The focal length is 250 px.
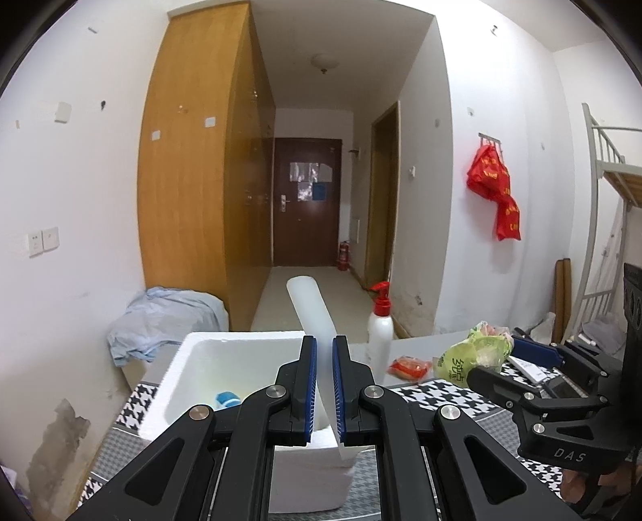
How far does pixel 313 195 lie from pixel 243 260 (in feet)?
7.31

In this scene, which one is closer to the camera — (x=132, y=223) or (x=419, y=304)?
(x=132, y=223)

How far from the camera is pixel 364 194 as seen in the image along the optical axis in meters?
3.04

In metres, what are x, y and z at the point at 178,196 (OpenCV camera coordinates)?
(-0.805, -0.377, 1.217)

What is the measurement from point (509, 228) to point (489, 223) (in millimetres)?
145

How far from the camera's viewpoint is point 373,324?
377mm

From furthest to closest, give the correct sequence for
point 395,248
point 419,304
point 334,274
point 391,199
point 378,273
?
point 334,274 → point 378,273 → point 391,199 → point 395,248 → point 419,304

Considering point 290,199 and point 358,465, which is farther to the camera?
point 290,199

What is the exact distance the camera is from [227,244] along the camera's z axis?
4.573 feet

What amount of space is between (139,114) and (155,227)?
2.440 feet

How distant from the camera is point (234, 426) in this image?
0.06 metres

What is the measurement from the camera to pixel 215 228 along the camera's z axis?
128.8 centimetres

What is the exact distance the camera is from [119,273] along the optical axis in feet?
3.40

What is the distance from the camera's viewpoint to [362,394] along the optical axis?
0.248 ft

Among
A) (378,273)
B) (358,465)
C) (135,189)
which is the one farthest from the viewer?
(378,273)

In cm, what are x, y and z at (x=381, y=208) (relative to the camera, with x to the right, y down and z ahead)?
(69.1, -60.3, 275.8)

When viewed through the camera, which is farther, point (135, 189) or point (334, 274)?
point (334, 274)

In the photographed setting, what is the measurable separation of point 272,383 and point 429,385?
0.993ft

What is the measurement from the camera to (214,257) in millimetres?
1325

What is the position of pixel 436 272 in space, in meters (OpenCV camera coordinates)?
(0.721, 0.065, 1.444)

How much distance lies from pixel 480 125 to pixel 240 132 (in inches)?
61.88

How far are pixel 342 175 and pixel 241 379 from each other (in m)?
3.78

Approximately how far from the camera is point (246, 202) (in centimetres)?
186.2
